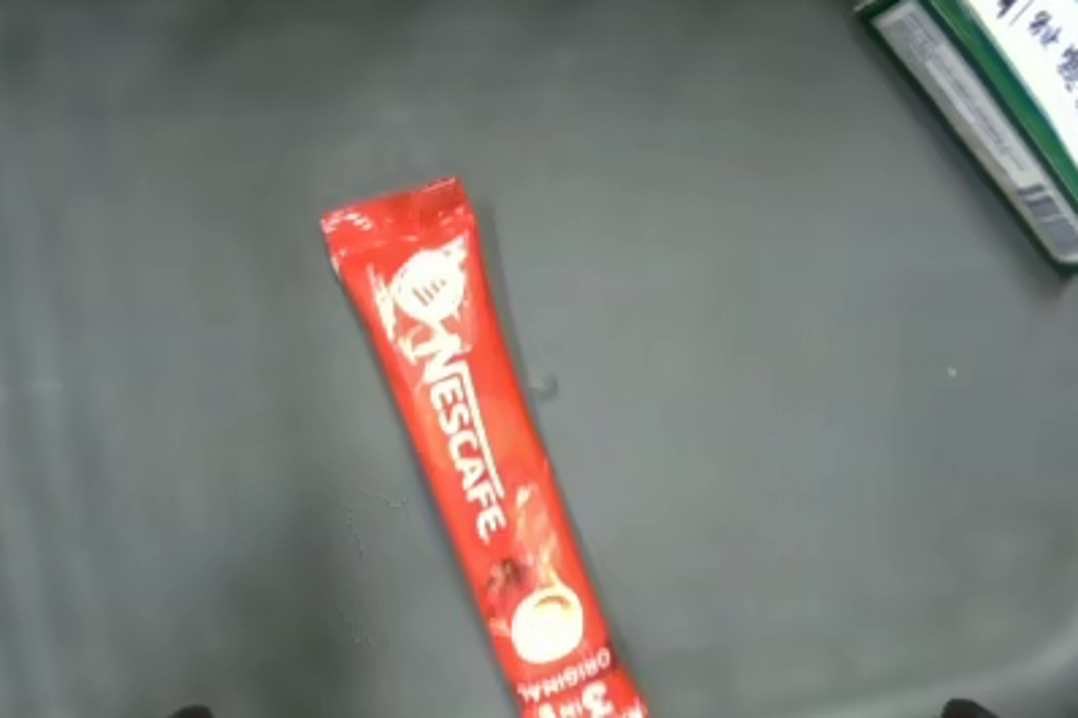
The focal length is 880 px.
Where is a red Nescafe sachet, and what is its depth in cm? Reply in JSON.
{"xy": [497, 497], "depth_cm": 21.1}
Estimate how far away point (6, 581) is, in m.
0.197
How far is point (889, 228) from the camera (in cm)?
23.0
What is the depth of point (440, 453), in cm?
20.8
